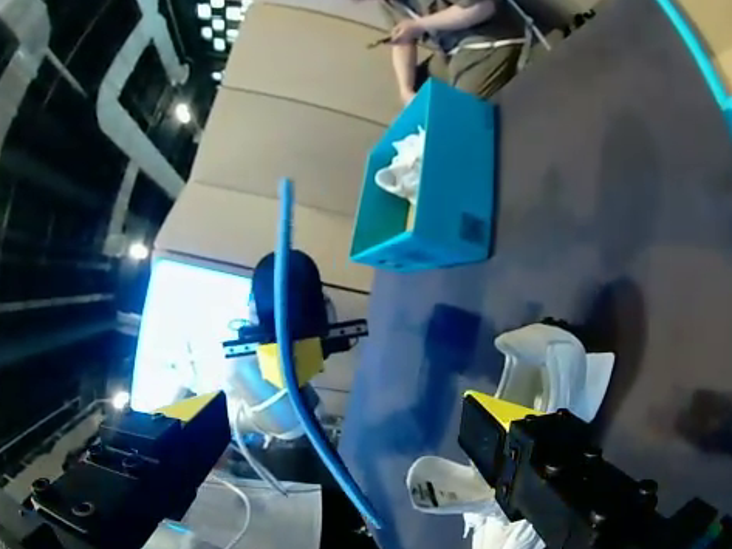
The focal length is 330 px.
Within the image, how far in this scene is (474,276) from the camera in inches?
20.73

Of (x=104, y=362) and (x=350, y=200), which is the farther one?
(x=104, y=362)

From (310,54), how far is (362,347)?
7.520 ft

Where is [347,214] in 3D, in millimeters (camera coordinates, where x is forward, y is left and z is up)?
(2472, 140, 463)

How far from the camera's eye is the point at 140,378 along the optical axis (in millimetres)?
1544

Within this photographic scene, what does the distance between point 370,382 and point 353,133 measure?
209.1cm

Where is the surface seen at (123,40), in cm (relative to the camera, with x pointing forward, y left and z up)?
(260.7, 322.1, 322.7)

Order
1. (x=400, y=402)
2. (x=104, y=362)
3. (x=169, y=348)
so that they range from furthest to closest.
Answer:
1. (x=104, y=362)
2. (x=169, y=348)
3. (x=400, y=402)

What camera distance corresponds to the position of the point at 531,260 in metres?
0.40

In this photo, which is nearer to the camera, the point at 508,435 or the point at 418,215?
the point at 508,435

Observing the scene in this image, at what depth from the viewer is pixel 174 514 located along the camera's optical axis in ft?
0.19

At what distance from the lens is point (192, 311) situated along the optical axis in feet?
5.69

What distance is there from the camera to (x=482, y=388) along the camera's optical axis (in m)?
0.44

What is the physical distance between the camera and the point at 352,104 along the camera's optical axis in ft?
7.68

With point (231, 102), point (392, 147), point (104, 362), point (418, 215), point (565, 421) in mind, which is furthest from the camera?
point (104, 362)

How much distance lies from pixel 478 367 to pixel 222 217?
2038mm

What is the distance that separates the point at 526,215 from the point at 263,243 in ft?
6.12

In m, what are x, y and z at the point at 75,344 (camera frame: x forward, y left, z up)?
(3.441, 4.455, -1.073)

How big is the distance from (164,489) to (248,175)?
2476 millimetres

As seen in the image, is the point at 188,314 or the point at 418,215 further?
the point at 188,314

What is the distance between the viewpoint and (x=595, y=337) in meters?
0.28

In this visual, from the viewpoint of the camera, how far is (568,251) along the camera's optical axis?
338 mm

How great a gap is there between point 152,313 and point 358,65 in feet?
7.66
